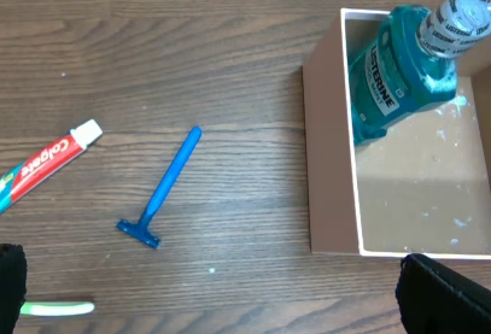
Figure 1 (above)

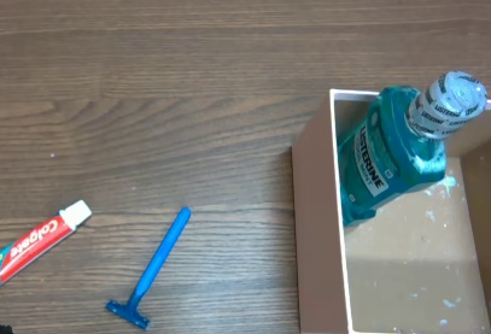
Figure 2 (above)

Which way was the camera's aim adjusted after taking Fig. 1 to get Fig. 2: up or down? up
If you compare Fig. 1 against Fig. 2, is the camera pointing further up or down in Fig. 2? up
